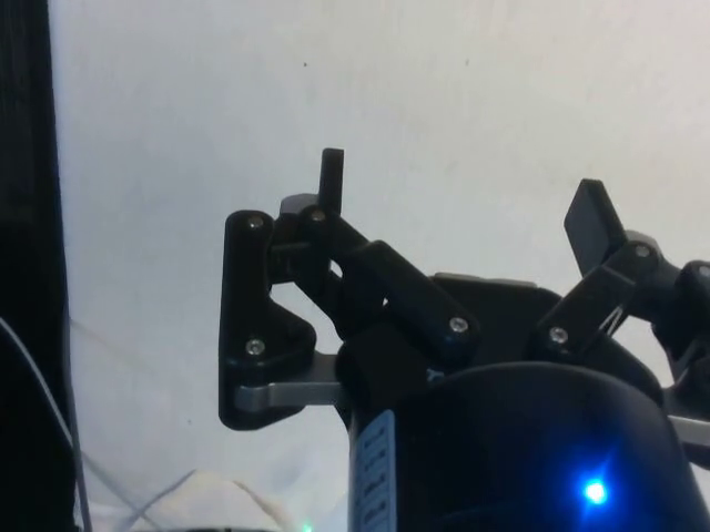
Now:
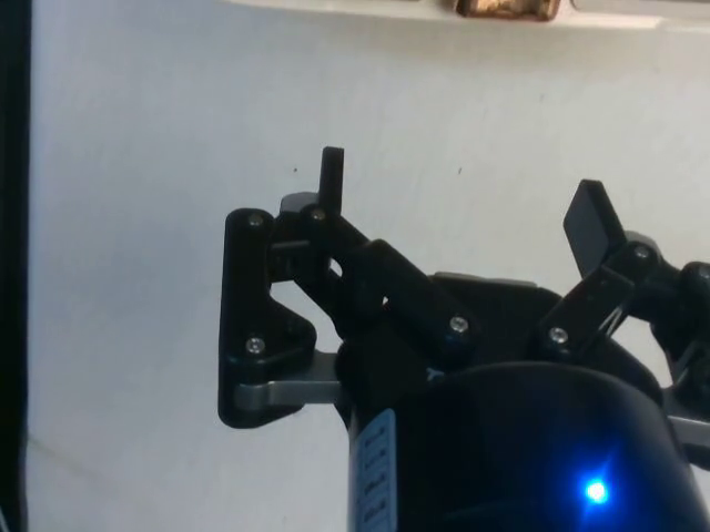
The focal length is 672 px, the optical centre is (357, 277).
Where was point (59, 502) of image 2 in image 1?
[103, 383]
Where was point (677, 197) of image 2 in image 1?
[685, 85]
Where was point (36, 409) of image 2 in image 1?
[76, 298]
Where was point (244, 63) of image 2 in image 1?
out of view
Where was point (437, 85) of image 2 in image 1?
out of view
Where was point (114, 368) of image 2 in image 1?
[146, 260]
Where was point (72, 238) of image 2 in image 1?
[98, 136]
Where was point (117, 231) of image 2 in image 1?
[139, 128]
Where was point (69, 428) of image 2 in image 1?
[108, 315]
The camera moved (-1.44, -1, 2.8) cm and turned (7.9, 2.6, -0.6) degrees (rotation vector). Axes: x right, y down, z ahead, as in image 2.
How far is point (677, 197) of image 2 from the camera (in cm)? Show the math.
Match in image 1: (685, 85)
Lens distortion: small
Corrected for the turn = (685, 85) rotated by (-7.9, -2.6, 0.6) degrees = (641, 188)
Shift in x = 641 - 677 = -36 px
Pixels from centre = 641 - 357 = 284 px
Depth = (focal length · move right - pixels from centre · move ahead) / shift = (672 · (-1.44) - 284 · 2.8) / (-36) = (-967.68 - 795.2) / (-36) = -1762.88 / (-36) = 49.0 cm
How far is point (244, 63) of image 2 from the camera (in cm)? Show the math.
Match in image 1: out of view, so can't triangulate
Depth ≈ 44.4 cm
